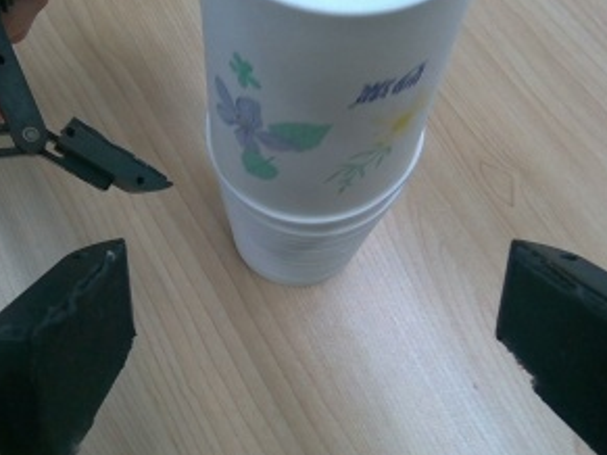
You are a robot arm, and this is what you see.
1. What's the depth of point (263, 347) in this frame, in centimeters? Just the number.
23.9
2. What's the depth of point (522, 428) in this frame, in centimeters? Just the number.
23.5
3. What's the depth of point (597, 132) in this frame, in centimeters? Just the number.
28.7
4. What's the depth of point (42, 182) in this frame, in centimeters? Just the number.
25.9
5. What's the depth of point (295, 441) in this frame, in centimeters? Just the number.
22.6
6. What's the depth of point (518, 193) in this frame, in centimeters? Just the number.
27.2
